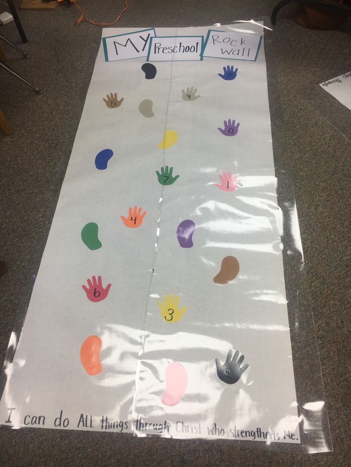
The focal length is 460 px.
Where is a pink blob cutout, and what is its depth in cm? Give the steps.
Pixel: (174, 383)
Edge pixels: (170, 405), (178, 363)
Size in the image = √((178 - 170)² + (405 - 363)²) = 43 px
True size ≈ 14.2 cm
Distance from the camera = focal length × true size / size in the image = 460 × 14.2 / 43 = 151.9 cm
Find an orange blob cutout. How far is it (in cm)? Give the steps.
Pixel: (91, 355)
Edge pixels: (90, 335), (91, 375)
Size in the image = √((91 - 90)² + (375 - 335)²) = 40 px
True size ≈ 13.7 cm
Distance from the camera = focal length × true size / size in the image = 460 × 13.7 / 40 = 157.6 cm
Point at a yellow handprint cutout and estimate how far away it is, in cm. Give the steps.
Pixel: (171, 309)
Edge pixels: (165, 295), (176, 322)
Size in the image = √((176 - 165)² + (322 - 295)²) = 29 px
True size ≈ 10.2 cm
Distance from the camera = focal length × true size / size in the image = 460 × 10.2 / 29 = 161.8 cm
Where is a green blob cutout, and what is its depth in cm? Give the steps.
Pixel: (91, 236)
Edge pixels: (88, 223), (94, 249)
Size in the image = √((94 - 88)² + (249 - 223)²) = 27 px
True size ≈ 10.6 cm
Distance from the camera = focal length × true size / size in the image = 460 × 10.6 / 27 = 180.6 cm
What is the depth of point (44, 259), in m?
1.75
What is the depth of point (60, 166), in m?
1.99
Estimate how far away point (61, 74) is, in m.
2.35
